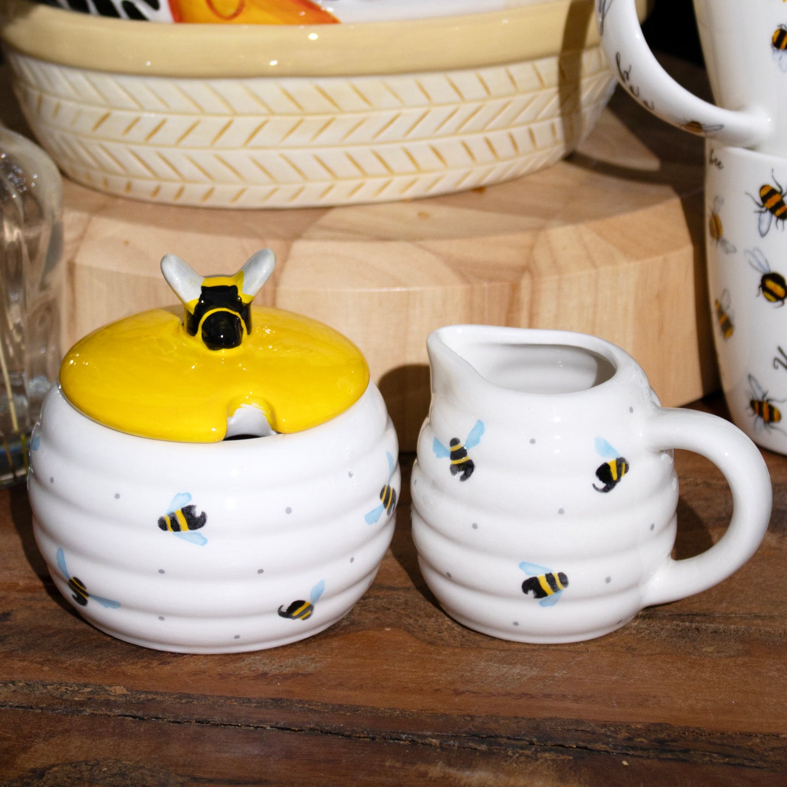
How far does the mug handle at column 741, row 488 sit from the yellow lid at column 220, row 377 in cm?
About 14.9 cm.
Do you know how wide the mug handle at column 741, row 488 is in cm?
About 3.8 cm.
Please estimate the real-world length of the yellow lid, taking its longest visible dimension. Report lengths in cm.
About 8.6 cm.
